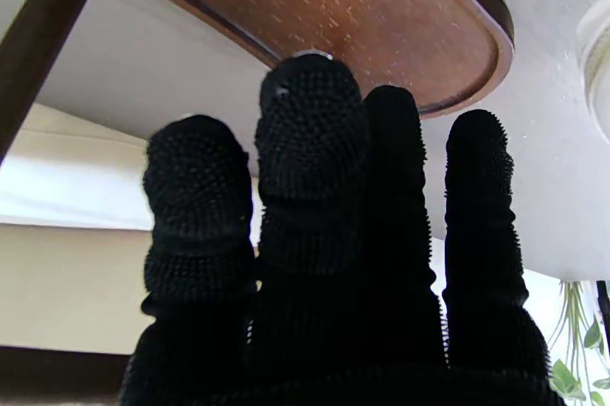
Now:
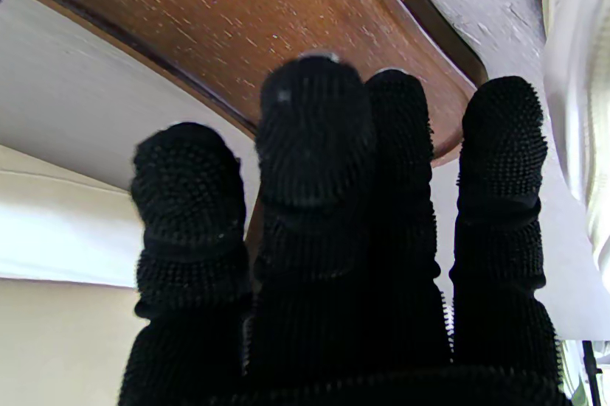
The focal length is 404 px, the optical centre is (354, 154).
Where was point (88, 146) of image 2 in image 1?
[145, 108]
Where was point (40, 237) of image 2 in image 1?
[107, 193]
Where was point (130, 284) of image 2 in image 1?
hidden
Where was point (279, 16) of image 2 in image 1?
out of view
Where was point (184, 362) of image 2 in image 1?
on the gripper
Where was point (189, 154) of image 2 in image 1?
on the gripper
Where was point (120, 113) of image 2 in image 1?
[178, 75]
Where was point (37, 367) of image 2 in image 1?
[118, 303]
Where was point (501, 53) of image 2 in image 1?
out of view
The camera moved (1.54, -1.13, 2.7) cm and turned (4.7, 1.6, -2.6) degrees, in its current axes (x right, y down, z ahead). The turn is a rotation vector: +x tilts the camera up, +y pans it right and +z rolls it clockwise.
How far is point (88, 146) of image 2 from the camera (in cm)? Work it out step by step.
Same point in image 1: (145, 108)
Lens distortion: small
Corrected for the turn = (145, 108) rotated by (-4.7, -1.6, 2.6) degrees = (134, 131)
Disparity in x = 134 - 88 = 46 px
Pixels from centre = 134 - 354 = -220 px
Depth = (focal length * move right - pixels from centre * move ahead) / disparity = (404 * 1.54 - (-220) * 2.7) / 46 = (622.16 - (-594)) / 46 = 1216.16 / 46 = 26.4 cm
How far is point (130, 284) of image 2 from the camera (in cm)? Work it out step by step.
Same point in image 1: hidden, so can't triangulate
Depth ~ 31.4 cm
